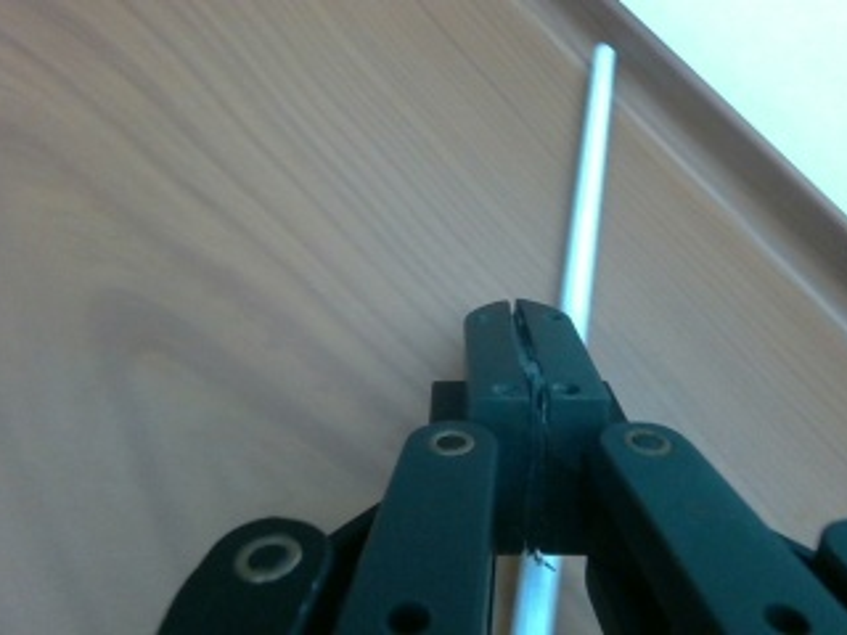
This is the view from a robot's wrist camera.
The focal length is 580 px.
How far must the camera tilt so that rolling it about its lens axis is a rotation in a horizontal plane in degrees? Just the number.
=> 16
